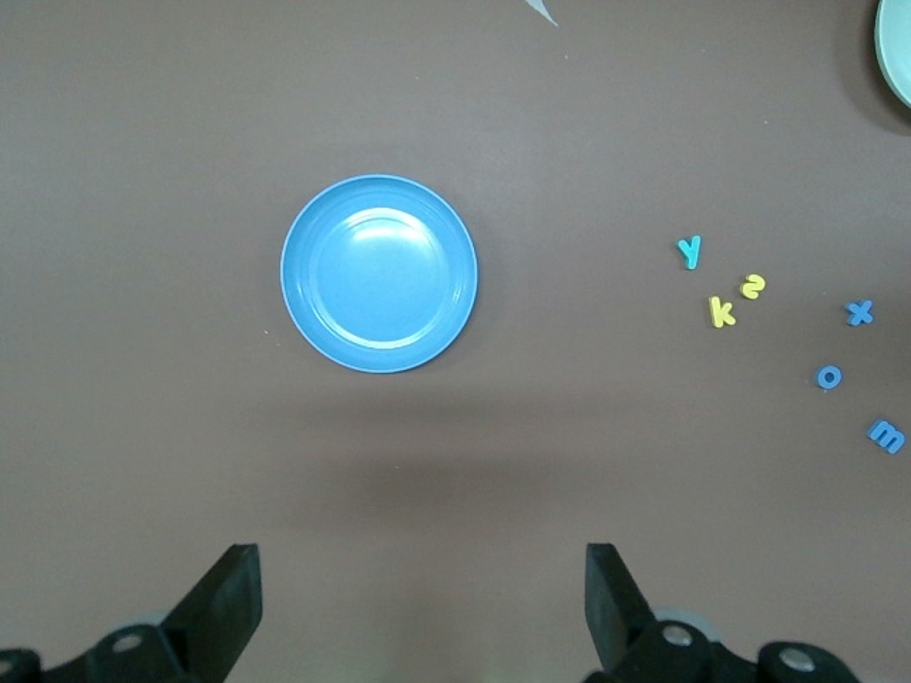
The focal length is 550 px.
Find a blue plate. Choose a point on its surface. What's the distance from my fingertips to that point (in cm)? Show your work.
Where the fingertips would meet: pixel (425, 556), depth ≈ 16.4 cm
Blue plate: pixel (377, 256), depth ≈ 56.7 cm
Ahead = object depth − fingertip depth = 56.7 − 16.4 = 40.3 cm
Right of the fingertips ≈ -7.4 cm
Down from the fingertips ≈ -15.6 cm
Distance = √(ahead² + right² + down²) = √(40.3² + (-7.4)² + (-15.6)²) = 43.8 cm
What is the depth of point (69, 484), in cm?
60.7
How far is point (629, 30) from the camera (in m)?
0.543
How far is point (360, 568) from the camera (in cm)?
62.3
